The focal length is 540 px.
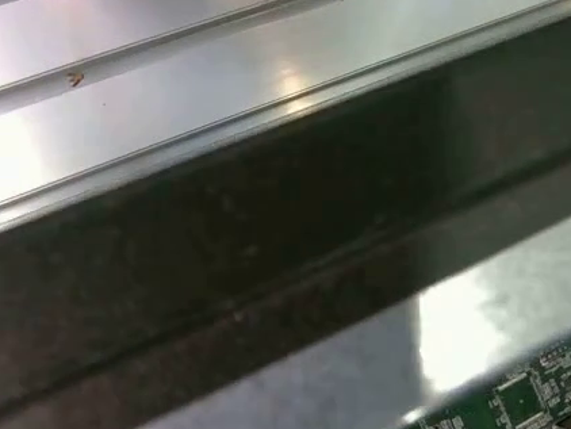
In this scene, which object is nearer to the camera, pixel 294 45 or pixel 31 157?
pixel 31 157

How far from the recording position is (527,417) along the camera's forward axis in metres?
0.198

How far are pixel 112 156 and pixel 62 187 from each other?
0.021 meters

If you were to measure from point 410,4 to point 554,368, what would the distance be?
6.05 inches

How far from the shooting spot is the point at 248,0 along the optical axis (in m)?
0.212

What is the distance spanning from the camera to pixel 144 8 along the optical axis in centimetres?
20.2

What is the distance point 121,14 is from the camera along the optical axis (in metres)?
0.199

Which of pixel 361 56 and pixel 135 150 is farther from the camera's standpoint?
pixel 361 56

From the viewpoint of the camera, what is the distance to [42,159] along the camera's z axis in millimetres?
186

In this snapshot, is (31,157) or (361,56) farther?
(361,56)

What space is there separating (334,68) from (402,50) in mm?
31

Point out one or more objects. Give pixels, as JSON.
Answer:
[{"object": "case wall", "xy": [230, 267]}]

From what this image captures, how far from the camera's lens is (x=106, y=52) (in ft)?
0.641

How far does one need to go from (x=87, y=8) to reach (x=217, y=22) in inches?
1.94

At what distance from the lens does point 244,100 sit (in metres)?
0.205

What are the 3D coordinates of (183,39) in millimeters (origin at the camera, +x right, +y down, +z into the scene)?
(-39, -67, 203)

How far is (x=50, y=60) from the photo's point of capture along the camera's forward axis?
0.191m

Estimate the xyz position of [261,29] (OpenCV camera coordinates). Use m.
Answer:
(-0.009, -0.073, 0.211)
